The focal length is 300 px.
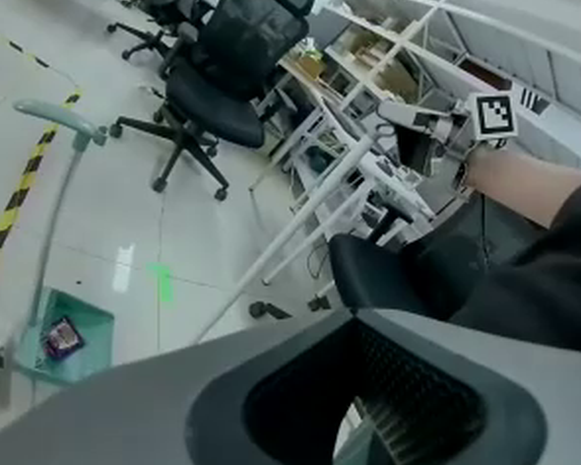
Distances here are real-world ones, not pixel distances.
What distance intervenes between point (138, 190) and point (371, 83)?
5.676ft

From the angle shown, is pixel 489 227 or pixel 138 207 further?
pixel 138 207

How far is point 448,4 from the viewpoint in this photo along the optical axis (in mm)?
1604

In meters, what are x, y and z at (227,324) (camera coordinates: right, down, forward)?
(-0.244, 0.354, 1.169)

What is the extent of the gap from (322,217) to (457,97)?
1.462 metres

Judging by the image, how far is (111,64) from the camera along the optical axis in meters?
1.672

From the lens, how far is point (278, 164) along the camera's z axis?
2526mm

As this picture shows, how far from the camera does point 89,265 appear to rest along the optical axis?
3.045 feet

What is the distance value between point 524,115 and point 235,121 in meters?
1.426

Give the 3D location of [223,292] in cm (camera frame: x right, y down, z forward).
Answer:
(-27.7, 25.0, 126.2)

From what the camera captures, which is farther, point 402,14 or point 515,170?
point 402,14

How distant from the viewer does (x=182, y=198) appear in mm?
1452

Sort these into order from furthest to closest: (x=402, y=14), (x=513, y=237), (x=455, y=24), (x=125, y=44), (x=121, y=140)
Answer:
1. (x=402, y=14)
2. (x=125, y=44)
3. (x=455, y=24)
4. (x=121, y=140)
5. (x=513, y=237)

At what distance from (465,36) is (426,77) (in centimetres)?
49.7

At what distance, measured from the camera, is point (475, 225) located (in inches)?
43.19

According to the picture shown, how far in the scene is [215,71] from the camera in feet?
4.822

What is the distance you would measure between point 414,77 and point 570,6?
1.538 metres

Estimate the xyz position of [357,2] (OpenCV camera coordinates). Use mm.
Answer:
(765, -2909, 3002)

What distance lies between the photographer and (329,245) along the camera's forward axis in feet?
3.389

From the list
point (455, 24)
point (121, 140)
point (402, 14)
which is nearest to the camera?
point (121, 140)

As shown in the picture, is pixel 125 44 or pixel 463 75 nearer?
pixel 463 75

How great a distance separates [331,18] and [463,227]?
7.136ft

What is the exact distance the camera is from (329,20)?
2.172m
